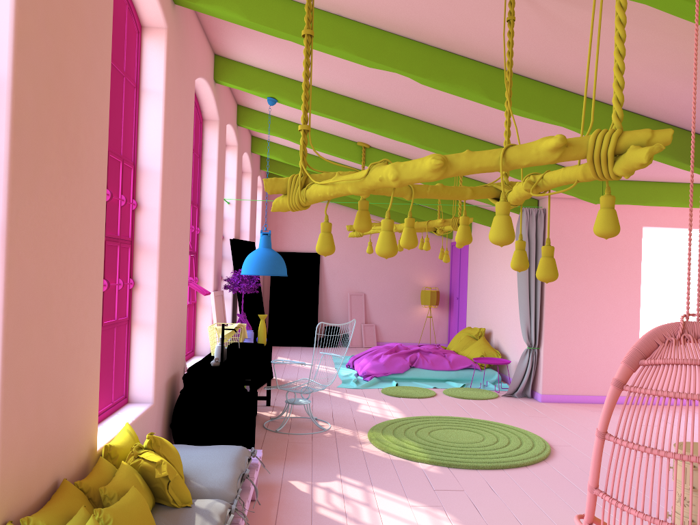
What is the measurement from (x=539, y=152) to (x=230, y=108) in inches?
252

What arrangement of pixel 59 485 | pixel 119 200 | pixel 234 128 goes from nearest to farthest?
pixel 59 485
pixel 119 200
pixel 234 128

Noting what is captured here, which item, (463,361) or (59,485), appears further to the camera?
(463,361)

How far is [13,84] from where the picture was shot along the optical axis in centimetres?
234

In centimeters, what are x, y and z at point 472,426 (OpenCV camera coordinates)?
(138, 179, 688)

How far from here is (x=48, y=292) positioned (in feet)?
8.86

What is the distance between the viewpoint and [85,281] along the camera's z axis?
314cm

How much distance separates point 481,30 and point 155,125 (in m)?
2.52

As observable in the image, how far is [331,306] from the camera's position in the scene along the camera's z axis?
14.5 metres

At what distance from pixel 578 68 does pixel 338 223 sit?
404 inches

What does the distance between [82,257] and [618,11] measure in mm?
2668

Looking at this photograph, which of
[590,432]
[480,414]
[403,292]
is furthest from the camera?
[403,292]

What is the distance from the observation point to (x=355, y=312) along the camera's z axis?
47.2ft

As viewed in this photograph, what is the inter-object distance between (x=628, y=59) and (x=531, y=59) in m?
0.70

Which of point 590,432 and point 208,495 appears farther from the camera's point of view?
point 590,432

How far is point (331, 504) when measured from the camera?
4.58m

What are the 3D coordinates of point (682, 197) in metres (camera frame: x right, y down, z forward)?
(3.86, -0.83, 7.04)

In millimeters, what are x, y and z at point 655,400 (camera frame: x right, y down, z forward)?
(4401, 1895, 8742)

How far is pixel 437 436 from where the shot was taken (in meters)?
6.43

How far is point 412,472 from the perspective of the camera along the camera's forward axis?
5.40 m

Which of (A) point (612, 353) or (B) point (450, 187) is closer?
(B) point (450, 187)

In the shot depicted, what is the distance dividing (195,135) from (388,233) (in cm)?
484

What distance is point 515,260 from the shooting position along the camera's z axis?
3361 millimetres
